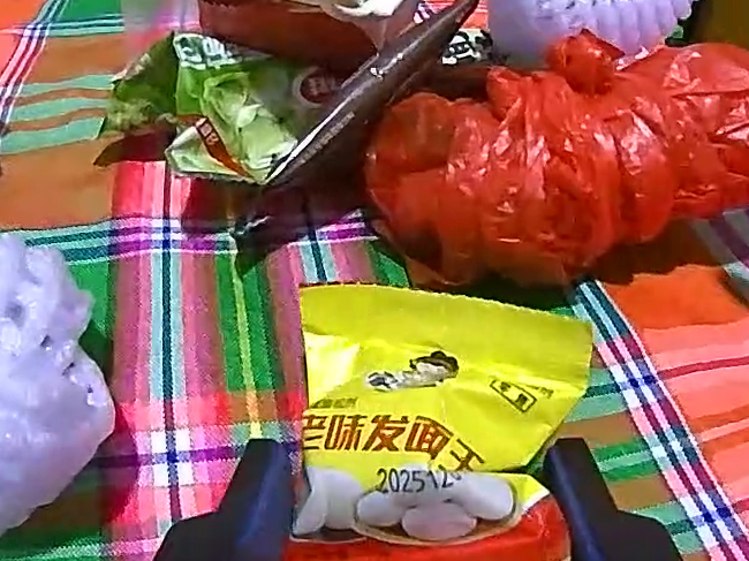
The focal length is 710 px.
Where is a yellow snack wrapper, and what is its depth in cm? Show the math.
Location: (431, 394)
Edge pixels: (308, 408), (556, 431)
Span in the image = √((556 − 308)² + (431 − 408)²) = 249 px
Real span ≈ 4.0 cm
Distance = focal length × real span ÷ span in the image = 710 × 4.0 ÷ 249 = 11.4 cm
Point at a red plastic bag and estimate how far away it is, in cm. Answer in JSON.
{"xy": [585, 156], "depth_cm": 14.4}
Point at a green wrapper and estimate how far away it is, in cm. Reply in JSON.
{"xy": [240, 108], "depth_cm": 17.0}
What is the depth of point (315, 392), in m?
0.117
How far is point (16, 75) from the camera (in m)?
0.222
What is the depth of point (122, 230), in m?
0.169
